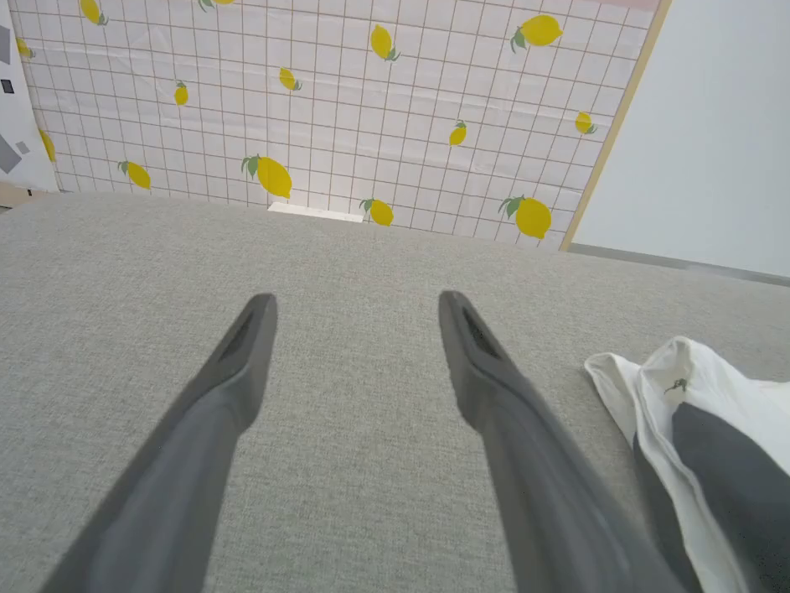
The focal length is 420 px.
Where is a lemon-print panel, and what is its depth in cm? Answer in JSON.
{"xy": [326, 97], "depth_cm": 81.9}
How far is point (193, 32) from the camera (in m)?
0.790
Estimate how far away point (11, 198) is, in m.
1.045
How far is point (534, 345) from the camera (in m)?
0.281
